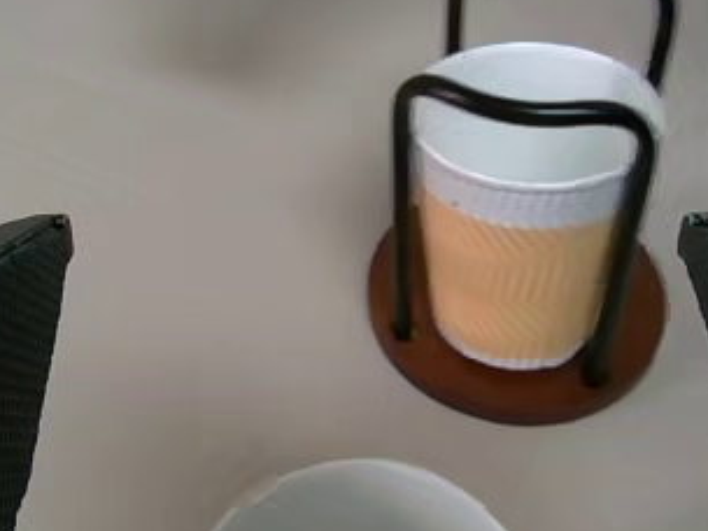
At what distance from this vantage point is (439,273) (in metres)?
0.290

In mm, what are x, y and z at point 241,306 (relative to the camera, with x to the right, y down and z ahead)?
(-42, 15, 344)

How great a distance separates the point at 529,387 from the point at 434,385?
0.031 m

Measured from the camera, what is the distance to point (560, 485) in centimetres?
29.8

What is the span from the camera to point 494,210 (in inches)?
9.92

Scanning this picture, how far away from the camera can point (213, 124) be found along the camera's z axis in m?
0.407

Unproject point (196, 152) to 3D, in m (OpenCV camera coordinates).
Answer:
(-0.069, -0.049, 0.395)

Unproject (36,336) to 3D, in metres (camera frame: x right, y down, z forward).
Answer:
(-0.032, 0.007, 0.091)

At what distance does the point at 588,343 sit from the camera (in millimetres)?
310

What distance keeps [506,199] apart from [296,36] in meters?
0.226

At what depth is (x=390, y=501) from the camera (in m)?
0.211

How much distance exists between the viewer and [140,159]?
1.296 ft

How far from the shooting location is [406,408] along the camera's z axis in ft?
1.037

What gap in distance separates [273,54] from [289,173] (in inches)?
3.14

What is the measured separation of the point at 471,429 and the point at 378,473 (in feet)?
0.362

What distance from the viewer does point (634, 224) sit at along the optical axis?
25.6 centimetres
